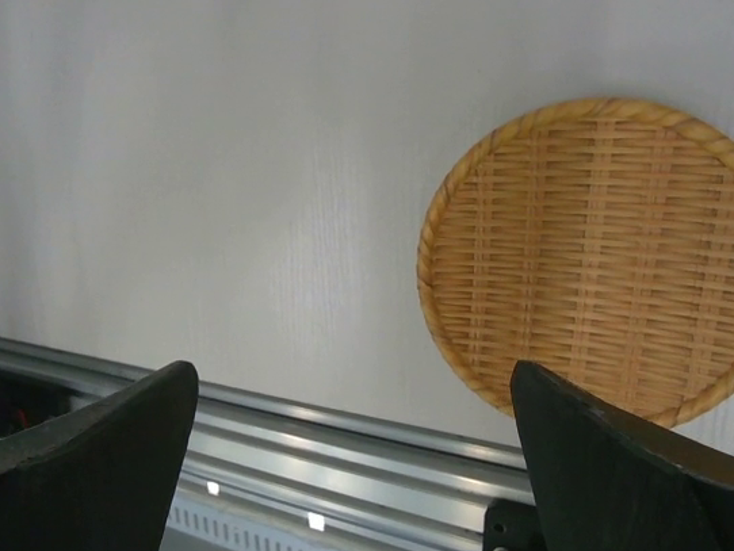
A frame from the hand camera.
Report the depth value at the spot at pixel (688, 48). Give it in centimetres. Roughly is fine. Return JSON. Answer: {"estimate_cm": 25}
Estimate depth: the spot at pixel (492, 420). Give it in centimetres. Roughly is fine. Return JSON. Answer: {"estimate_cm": 33}
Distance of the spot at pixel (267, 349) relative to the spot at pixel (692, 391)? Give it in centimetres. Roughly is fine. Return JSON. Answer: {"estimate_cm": 27}
